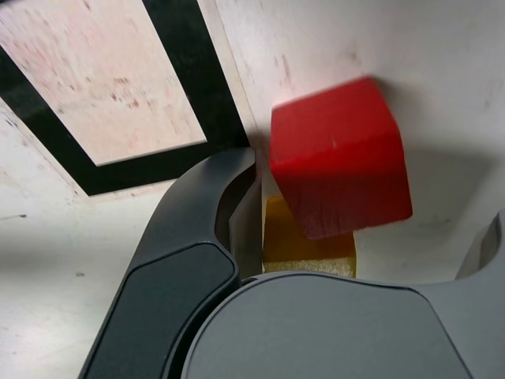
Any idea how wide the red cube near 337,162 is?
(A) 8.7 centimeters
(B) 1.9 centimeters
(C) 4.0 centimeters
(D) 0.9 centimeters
C
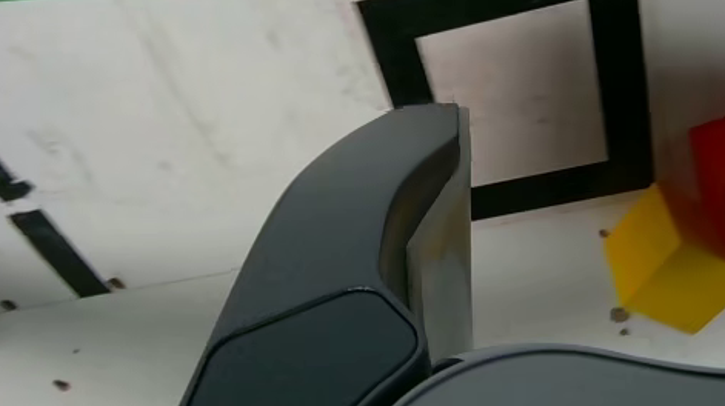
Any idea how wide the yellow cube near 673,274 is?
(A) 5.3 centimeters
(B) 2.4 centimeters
A
